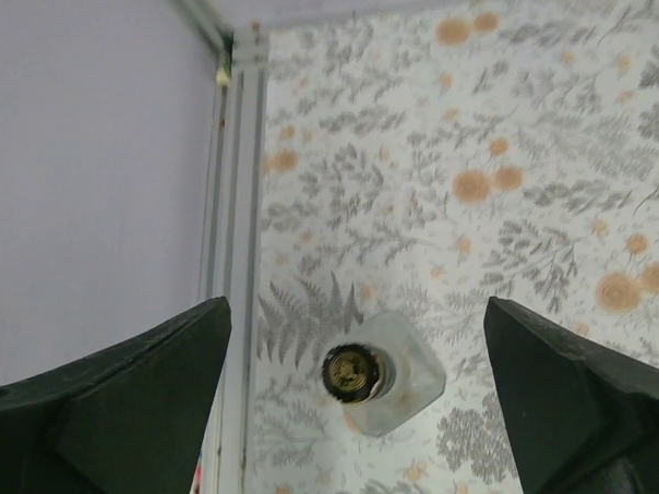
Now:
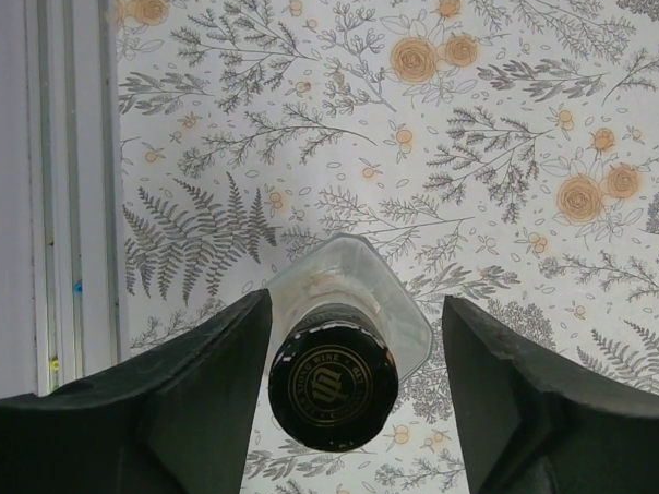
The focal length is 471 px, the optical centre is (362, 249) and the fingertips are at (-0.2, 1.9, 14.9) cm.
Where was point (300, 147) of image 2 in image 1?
[384, 253]
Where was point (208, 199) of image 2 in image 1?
[317, 291]
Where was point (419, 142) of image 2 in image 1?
[476, 248]
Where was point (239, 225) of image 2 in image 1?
[337, 311]
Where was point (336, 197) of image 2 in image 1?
[410, 291]
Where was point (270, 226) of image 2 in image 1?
[360, 312]
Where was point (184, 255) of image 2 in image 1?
[298, 332]
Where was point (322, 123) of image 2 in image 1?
[401, 236]
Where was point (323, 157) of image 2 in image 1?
[401, 260]
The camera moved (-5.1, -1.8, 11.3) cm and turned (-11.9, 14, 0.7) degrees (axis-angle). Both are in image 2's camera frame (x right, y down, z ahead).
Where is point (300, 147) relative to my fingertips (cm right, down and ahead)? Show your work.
Match in image 1: (384, 253)
Lens distortion: small
Without the rotation = (384, 253) rotated by (11.9, -14, -0.7) degrees = (266, 153)
Parallax in x = 266 − 300 = -34 px
Pixels from centre = 266 − 362 = -96 px
Depth = (focal length × move right − pixels from centre × move ahead) ÷ parallax = (471 × (-5.1) − (-96) × 11.3) ÷ (-34) = (-2402.1 − (-1084.8)) ÷ (-34) = -1317.3 ÷ (-34) = 38.7 cm
Right of the camera = (x − centre x) × depth ÷ focal length = (300 − 362) × 38.7 ÷ 471 = -5.1 cm
Down from the camera = (y − centre y) × depth ÷ focal length = (147 − 249) × 38.7 ÷ 471 = -8.4 cm
From the fingertips = (right, down, depth) − fingertips = (-5.1, -8.4, 38.7) − (-0.2, 1.9, 14.9) = (-4.9, -10.3, 23.8) cm
Between the fingers? no
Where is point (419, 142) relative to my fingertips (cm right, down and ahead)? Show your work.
Match in image 1: (476, 248)
Lens distortion: small
Without the rotation = (476, 248) rotated by (11.9, -14, -0.7) degrees = (359, 149)
Parallax in x = 359 − 419 = -60 px
Pixels from centre = 359 − 362 = -3 px
Depth = (focal length × move right − pixels from centre × move ahead) ÷ parallax = (471 × (-5.1) − (-3) × 11.3) ÷ (-60) = (-2402.1 − (-33.9)) ÷ (-60) = -2368.2 ÷ (-60) = 39.5 cm
Right of the camera = (x − centre x) × depth ÷ focal length = (419 − 362) × 39.5 ÷ 471 = 4.8 cm
Down from the camera = (y − centre y) × depth ÷ focal length = (142 − 249) × 39.5 ÷ 471 = -9.0 cm
From the fingertips = (right, down, depth) − fingertips = (4.8, -9.0, 39.5) − (-0.2, 1.9, 14.9) = (5.0, -10.9, 24.6) cm
Between the fingers? no
